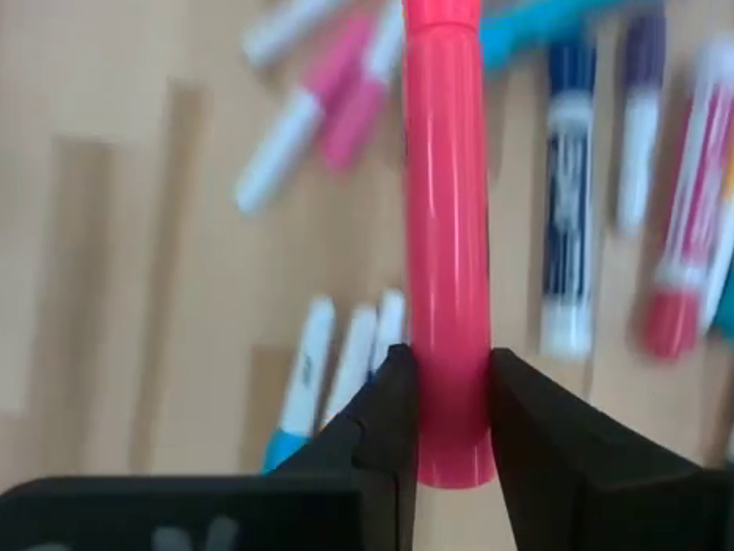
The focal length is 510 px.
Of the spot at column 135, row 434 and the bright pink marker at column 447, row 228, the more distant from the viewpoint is the spot at column 135, row 434.
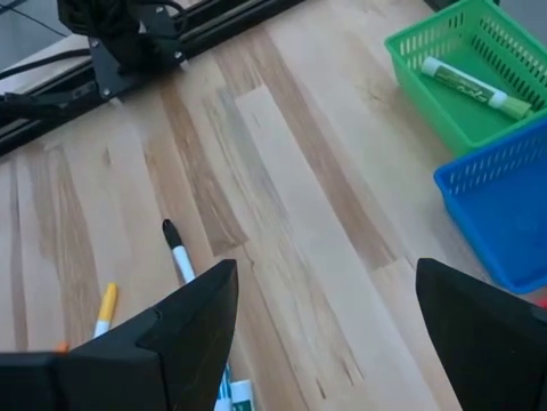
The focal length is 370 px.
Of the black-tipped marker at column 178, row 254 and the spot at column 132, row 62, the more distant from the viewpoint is the spot at column 132, row 62.
